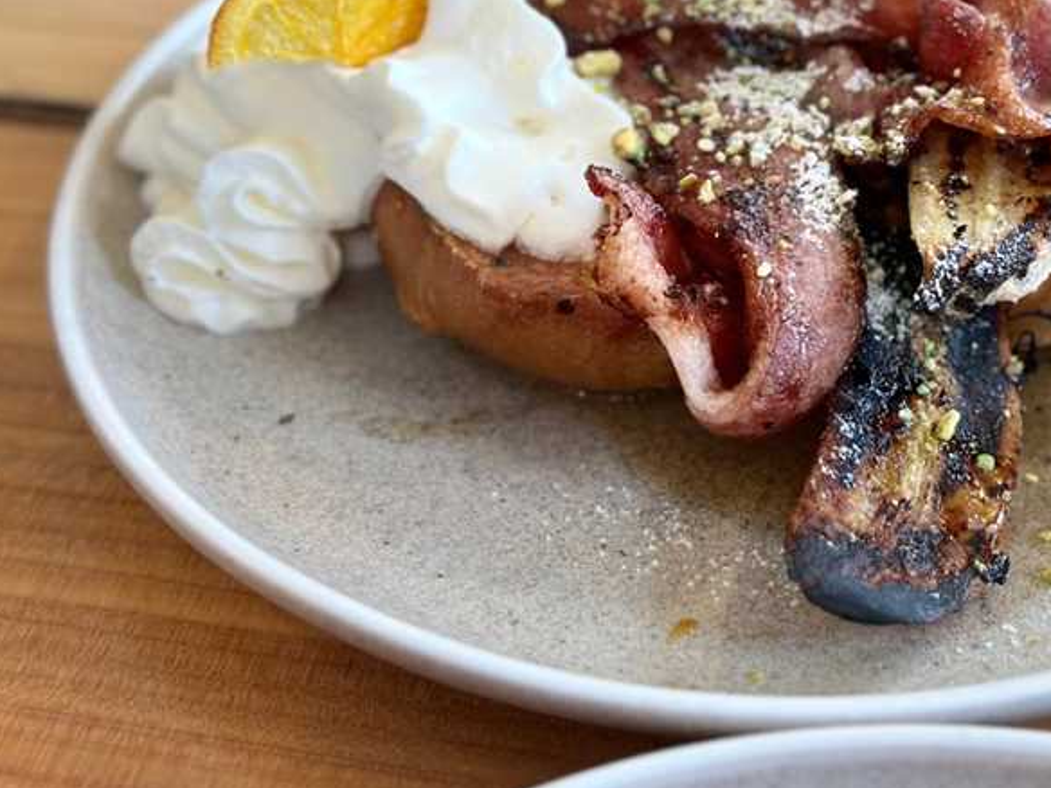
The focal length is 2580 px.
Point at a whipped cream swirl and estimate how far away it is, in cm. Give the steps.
Location: (368, 130)
Edge pixels: (134, 234), (601, 87)
Apparent size = √((601 − 134)² + (234 − 87)²) = 490 px
Physical size ≈ 9.5 cm
Depth = focal length × physical size / apparent size = 2580 × 9.5 / 490 = 50.0 cm
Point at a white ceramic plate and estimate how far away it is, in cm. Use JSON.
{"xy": [699, 515], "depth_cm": 46.7}
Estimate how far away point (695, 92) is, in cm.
49.4
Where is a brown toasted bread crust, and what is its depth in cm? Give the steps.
Location: (515, 304)
Edge pixels: (371, 218), (673, 384)
Apparent size = √((673 − 371)² + (384 − 218)²) = 345 px
Physical size ≈ 6.4 cm
Depth = focal length × physical size / apparent size = 2580 × 6.4 / 345 = 47.9 cm
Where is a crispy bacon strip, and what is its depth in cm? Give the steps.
Location: (736, 229)
Edge pixels: (708, 35), (765, 430)
Apparent size = √((765 − 708)² + (430 − 35)²) = 399 px
Physical size ≈ 7.2 cm
Depth = focal length × physical size / apparent size = 2580 × 7.2 / 399 = 46.6 cm
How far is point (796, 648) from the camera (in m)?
0.44
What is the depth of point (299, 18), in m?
0.49
